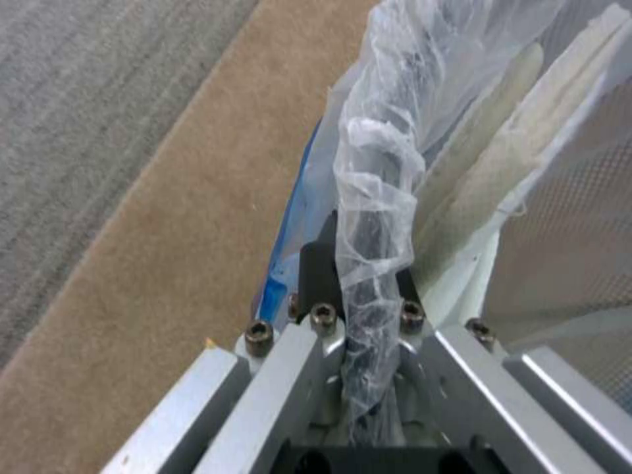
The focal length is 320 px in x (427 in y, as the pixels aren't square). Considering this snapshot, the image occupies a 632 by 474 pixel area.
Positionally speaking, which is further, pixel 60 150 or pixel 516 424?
pixel 60 150

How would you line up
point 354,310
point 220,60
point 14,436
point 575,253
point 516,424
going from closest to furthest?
point 516,424 → point 354,310 → point 575,253 → point 14,436 → point 220,60

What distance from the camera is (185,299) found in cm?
37.6

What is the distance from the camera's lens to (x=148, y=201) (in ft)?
1.340

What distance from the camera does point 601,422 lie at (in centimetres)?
6.2

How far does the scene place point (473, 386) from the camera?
7.1 cm

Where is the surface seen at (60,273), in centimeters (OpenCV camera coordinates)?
(-29.2, 2.9, 36.4)

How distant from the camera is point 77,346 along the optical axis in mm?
337

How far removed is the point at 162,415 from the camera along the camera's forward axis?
0.217 ft

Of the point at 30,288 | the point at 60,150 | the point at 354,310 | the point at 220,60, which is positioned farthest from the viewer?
the point at 220,60

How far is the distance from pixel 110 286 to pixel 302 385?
36.8cm

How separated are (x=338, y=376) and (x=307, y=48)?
1.769 feet

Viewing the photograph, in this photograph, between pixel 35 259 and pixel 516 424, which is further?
pixel 35 259

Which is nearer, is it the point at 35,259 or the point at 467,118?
the point at 467,118

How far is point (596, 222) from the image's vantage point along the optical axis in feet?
0.593

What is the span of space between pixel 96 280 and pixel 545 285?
1.404ft

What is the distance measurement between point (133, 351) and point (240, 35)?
0.410 meters

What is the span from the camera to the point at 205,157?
44.7 cm

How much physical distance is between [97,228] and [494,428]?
44.7 centimetres

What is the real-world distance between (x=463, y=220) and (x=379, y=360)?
0.074 m

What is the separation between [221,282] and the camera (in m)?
0.391

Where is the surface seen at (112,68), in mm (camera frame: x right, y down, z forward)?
(-306, -194, 479)

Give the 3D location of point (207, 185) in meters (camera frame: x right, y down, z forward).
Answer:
(-0.146, -0.055, 0.432)
